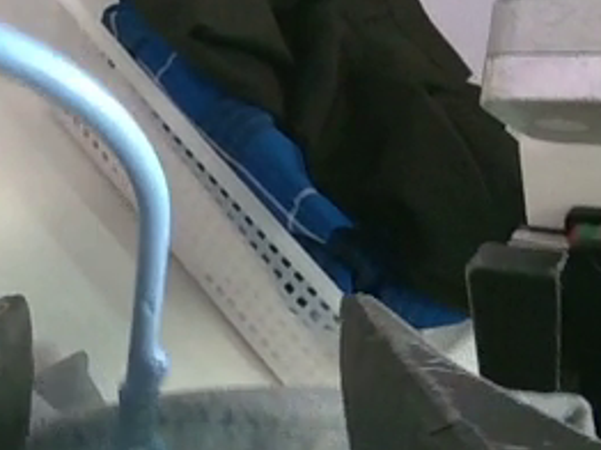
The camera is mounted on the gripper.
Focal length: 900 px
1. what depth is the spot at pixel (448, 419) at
Roughly 0.095 metres.
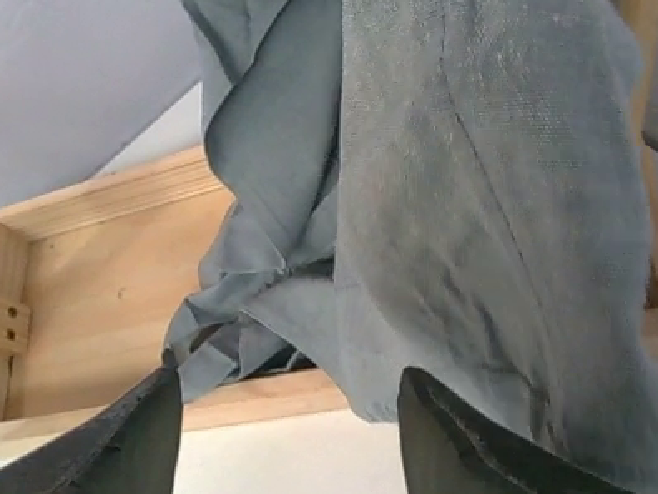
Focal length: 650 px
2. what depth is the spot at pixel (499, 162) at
Roughly 0.125 metres.
